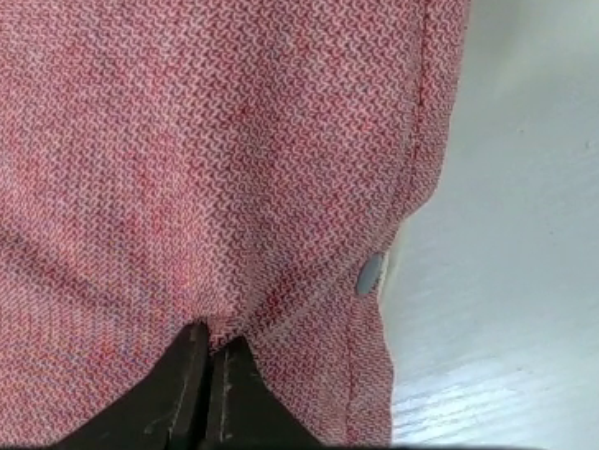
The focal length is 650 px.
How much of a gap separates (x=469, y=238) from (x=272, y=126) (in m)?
0.117

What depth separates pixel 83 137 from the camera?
14.4 centimetres

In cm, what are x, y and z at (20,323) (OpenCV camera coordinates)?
(-7.2, 2.5, 16.0)

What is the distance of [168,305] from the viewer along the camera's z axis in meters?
0.149

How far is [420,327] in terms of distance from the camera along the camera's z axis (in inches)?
9.33

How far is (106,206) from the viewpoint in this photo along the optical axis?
5.75 inches

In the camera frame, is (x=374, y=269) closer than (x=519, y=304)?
Yes

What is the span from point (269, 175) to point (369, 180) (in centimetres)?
2.1

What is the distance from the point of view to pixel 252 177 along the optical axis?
13.3 centimetres

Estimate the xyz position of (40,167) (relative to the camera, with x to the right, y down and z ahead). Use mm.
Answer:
(-62, -14, 150)

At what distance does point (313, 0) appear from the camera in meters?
0.127

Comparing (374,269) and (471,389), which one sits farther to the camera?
(471,389)

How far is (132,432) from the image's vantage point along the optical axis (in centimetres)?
8.3

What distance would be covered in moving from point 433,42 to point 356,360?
0.264ft

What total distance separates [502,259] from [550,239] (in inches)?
0.64

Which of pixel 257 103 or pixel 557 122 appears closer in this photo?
pixel 257 103

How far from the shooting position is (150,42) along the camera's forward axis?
13.1 centimetres

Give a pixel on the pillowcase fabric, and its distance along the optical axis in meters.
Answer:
(125, 135), 0.139 meters
